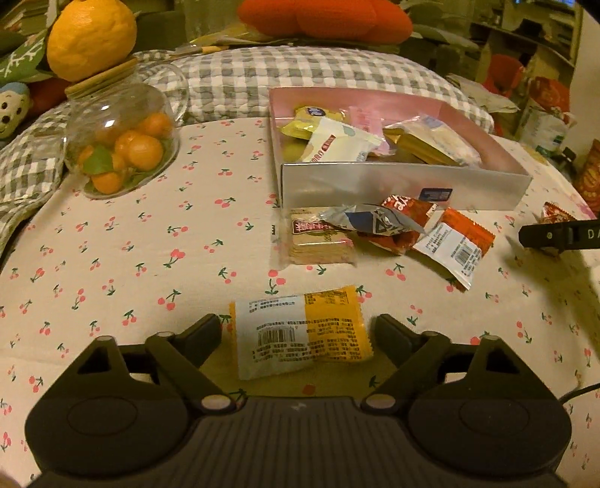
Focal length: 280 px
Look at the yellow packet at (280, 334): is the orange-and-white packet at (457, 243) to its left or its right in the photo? right
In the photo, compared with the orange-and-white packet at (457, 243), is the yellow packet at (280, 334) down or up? down
